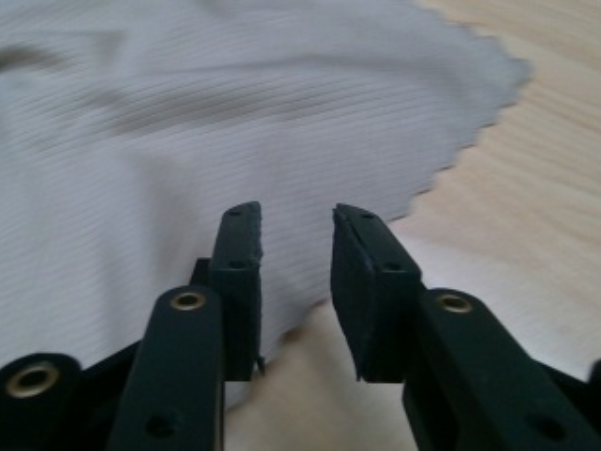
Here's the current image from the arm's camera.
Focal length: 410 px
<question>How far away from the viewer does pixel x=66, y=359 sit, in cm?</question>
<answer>~5.8 centimeters</answer>
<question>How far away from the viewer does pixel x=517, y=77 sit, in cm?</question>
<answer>~17.4 centimeters</answer>
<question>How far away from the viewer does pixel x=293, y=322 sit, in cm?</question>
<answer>~12.7 centimeters</answer>
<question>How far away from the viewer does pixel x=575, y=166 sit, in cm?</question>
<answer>~15.5 centimeters</answer>
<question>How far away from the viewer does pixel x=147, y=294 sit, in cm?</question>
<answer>~12.9 centimeters</answer>
